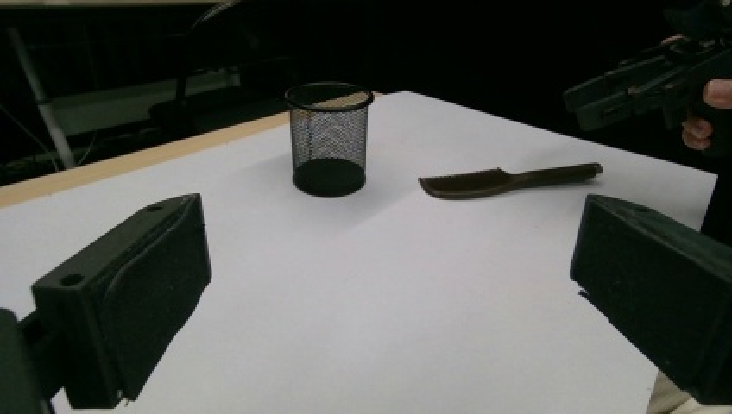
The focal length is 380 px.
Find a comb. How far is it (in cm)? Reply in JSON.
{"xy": [477, 185], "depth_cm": 42.3}
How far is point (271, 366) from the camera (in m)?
0.23
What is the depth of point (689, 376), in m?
0.07
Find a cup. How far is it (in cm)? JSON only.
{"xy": [318, 168], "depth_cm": 38.5}
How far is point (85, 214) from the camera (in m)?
0.36
